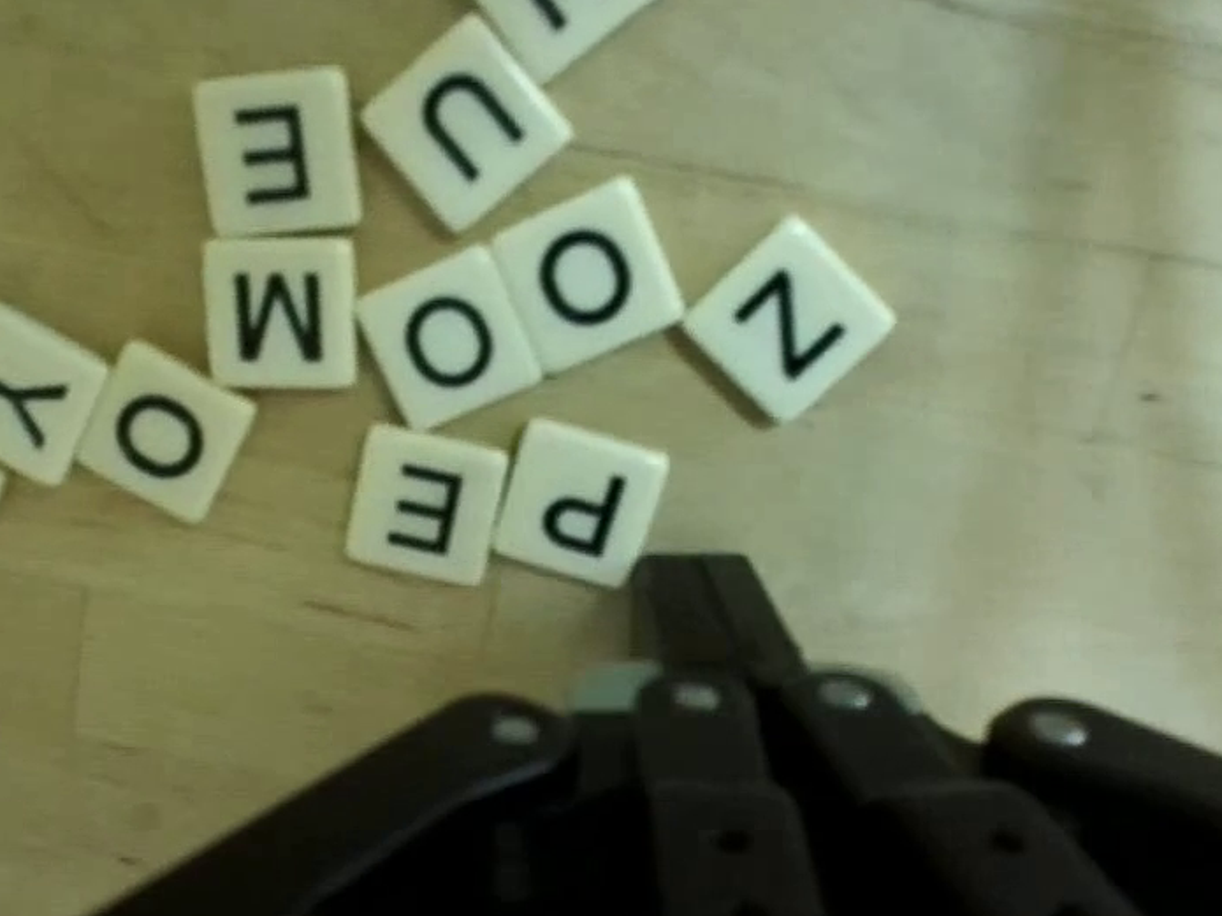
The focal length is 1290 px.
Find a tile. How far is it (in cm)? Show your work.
Pixel: (465, 122)
Edges: (413, 62), (516, 185)
Span in pixels = √((516 − 413)² + (185 − 62)²) = 160 px
True span ≈ 1.9 cm
Depth = focal length × true span / span in pixels = 1290 × 1.9 / 160 = 15.3 cm
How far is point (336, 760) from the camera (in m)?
0.18
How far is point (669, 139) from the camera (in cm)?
15.6
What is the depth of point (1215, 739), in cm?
17.0
